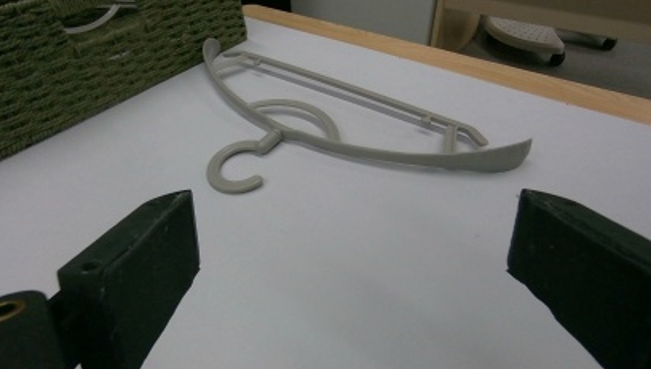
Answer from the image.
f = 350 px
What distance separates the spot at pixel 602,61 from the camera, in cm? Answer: 158.1
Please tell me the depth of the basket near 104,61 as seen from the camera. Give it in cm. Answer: 37.8
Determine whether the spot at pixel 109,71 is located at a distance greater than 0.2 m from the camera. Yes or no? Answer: yes
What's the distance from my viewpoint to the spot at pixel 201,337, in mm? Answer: 209
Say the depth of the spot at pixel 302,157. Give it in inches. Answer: 12.7
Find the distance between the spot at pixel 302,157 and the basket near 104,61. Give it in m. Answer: 0.255
